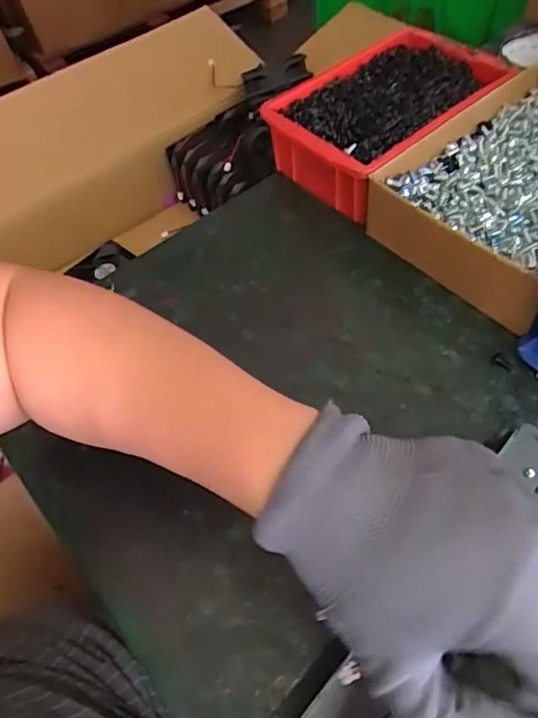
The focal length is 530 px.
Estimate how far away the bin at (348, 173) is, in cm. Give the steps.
Endpoints: (297, 183), (447, 38)
Actual size: about 19.0 cm
Apparent size = sqrt((447 - 297)^2 + (183 - 38)^2) = 209 px
Distance = focal length * actual size / apparent size = 530 * 19.0 / 209 = 48.2 cm
